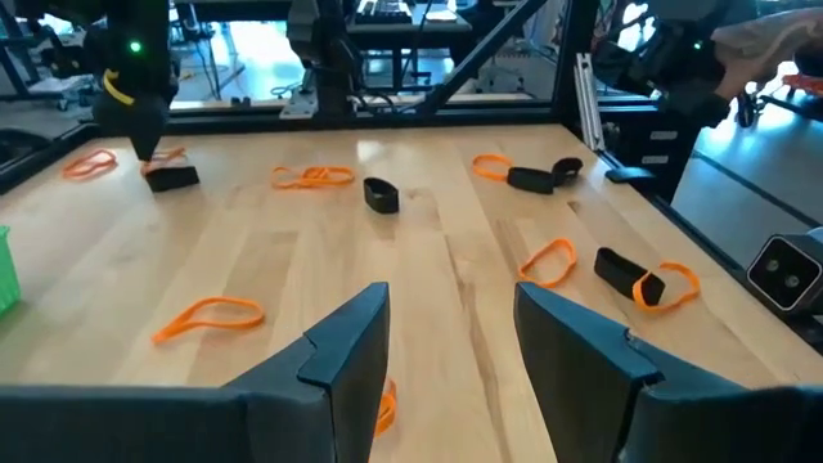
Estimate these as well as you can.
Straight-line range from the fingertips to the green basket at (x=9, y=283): 378 mm.
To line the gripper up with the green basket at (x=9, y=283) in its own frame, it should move 319 mm left and 86 mm down.
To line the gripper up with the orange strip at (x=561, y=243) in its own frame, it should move 125 mm right and 84 mm down.
